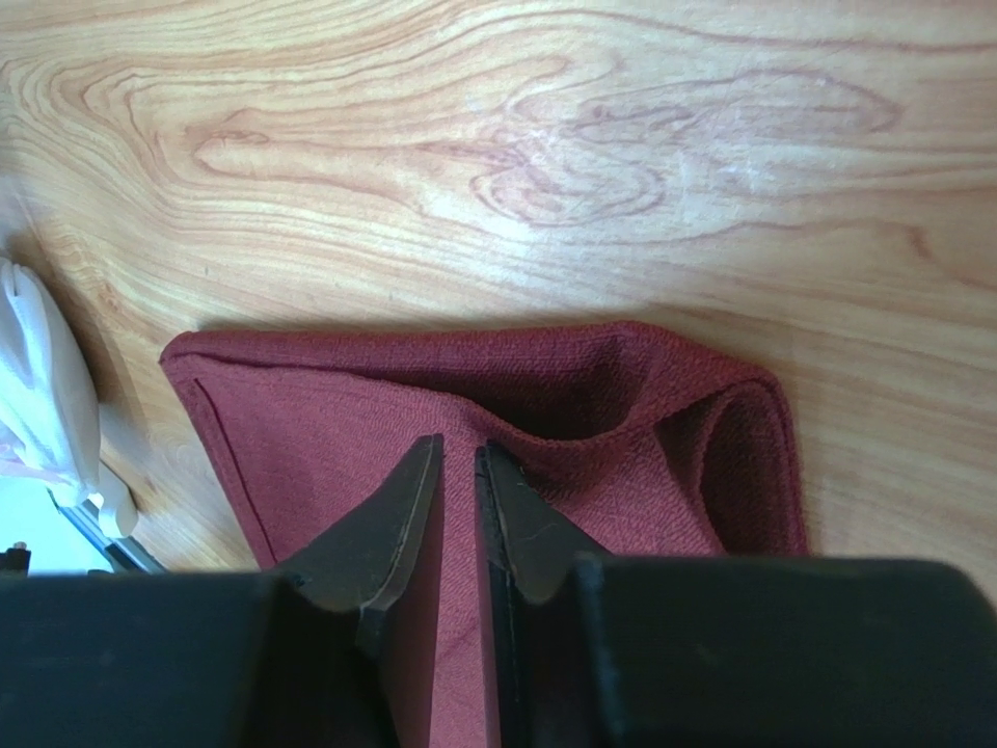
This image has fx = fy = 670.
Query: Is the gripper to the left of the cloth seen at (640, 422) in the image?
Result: yes
